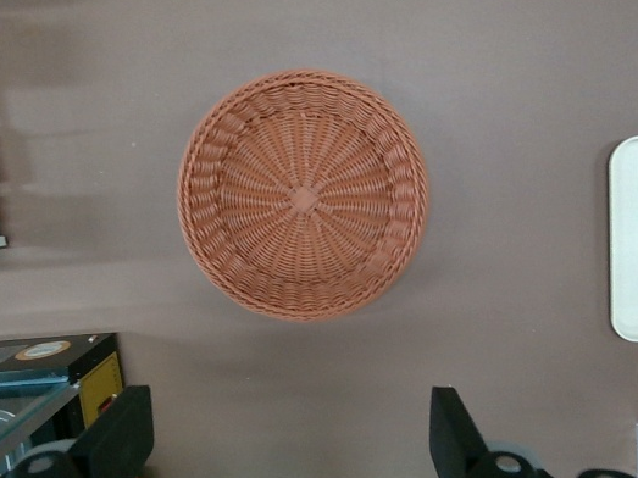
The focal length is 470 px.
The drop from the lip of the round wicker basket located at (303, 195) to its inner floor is 0.048 m.
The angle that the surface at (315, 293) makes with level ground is 54 deg.
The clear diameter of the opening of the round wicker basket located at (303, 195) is 0.276 m.
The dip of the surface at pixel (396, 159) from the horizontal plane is 54 deg.
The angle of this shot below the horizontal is 81 deg.
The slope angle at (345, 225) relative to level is 2 deg.
